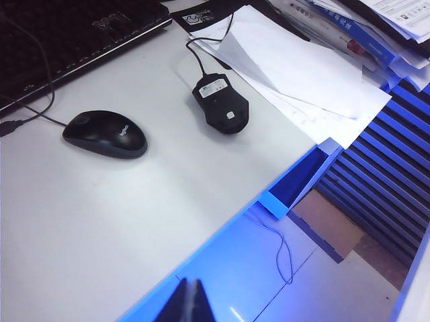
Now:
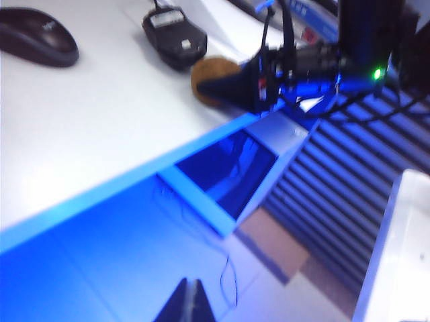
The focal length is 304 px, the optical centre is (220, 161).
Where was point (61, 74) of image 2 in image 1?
[138, 165]
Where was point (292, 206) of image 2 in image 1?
[346, 187]
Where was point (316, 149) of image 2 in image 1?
[370, 134]
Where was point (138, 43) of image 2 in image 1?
[191, 109]
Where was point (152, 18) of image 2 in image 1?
[200, 90]
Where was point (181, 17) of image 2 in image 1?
[225, 85]
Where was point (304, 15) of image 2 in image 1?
[348, 30]
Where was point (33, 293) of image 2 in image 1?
hidden
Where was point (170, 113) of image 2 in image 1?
[221, 187]
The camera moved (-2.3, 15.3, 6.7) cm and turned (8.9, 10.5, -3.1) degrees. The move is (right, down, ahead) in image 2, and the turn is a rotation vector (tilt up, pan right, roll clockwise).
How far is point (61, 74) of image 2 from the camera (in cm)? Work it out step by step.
In image 1: (138, 165)
Lens distortion: small
With the camera's turn undone = (138, 165) rotated by (-8.9, -10.5, 3.1) degrees = (71, 208)
Disparity in y = 208 − 74 = 134 px
Pixels from centre = 208 − 161 = 47 px
Depth = (focal length × move down − pixels from centre × move ahead) / disparity = (304 × 15.3 − 47 × 6.7) / 134 = (4651.2 − 314.9) / 134 = 4336.3 / 134 = 32.4 cm
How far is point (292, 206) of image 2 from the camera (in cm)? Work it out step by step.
In image 1: (346, 187)
Lens distortion: small
With the camera's turn undone = (346, 187) rotated by (-8.9, -10.5, 3.1) degrees = (284, 238)
Disparity in y = 238 − 206 = 32 px
Pixels from centre = 238 − 161 = 77 px
Depth = (focal length × move down − pixels from centre × move ahead) / disparity = (304 × 15.3 − 77 × 6.7) / 32 = (4651.2 − 515.9) / 32 = 4135.3 / 32 = 129.2 cm
